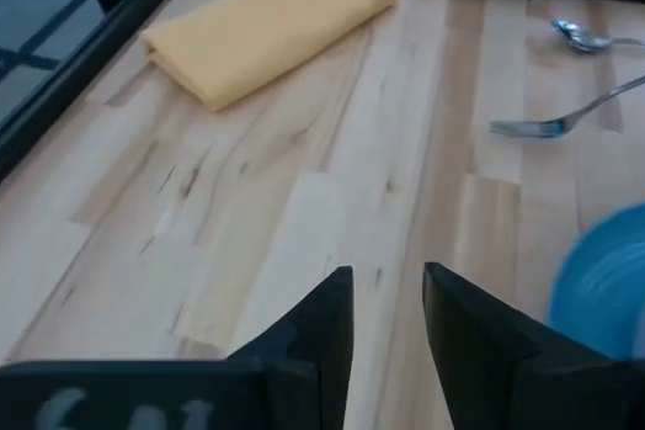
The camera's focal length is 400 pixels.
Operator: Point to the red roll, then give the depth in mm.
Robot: Not in this picture.
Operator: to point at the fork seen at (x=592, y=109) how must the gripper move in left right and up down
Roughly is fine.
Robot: 214 millimetres right, 21 millimetres up.
